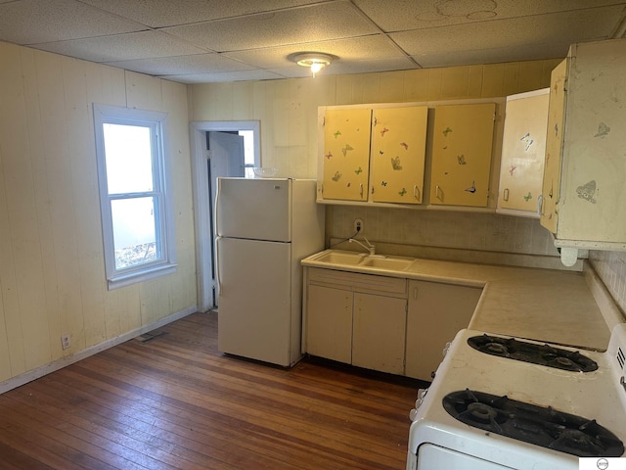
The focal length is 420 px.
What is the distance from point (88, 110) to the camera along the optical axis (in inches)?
133

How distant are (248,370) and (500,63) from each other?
3078mm

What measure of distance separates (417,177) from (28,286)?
9.73ft

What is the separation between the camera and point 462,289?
2877mm

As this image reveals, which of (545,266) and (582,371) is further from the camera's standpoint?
(545,266)

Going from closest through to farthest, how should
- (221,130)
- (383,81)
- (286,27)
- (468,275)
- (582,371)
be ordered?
(582,371)
(286,27)
(468,275)
(383,81)
(221,130)

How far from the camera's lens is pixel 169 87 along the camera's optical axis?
4125mm

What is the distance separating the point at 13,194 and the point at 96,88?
3.61 ft

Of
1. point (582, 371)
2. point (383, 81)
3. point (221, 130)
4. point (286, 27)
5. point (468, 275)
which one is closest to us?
point (582, 371)

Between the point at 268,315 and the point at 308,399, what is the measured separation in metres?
0.76

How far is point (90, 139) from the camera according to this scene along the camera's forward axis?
339cm

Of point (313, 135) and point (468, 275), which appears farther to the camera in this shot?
point (313, 135)

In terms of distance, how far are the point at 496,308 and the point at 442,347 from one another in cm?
87

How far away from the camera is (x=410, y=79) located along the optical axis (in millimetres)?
3406

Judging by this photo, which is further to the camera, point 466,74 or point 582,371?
point 466,74

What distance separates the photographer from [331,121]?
339cm

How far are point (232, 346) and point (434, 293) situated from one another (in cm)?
178

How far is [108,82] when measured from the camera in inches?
138

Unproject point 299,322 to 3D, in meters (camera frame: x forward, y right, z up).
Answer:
(3.53, -0.11, -0.74)

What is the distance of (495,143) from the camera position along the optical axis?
9.53 feet

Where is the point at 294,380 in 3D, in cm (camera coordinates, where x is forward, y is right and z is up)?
(327, -14, -113)

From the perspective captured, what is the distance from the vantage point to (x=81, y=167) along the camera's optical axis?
131 inches

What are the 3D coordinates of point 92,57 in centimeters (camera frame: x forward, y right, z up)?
(320, -169, 136)
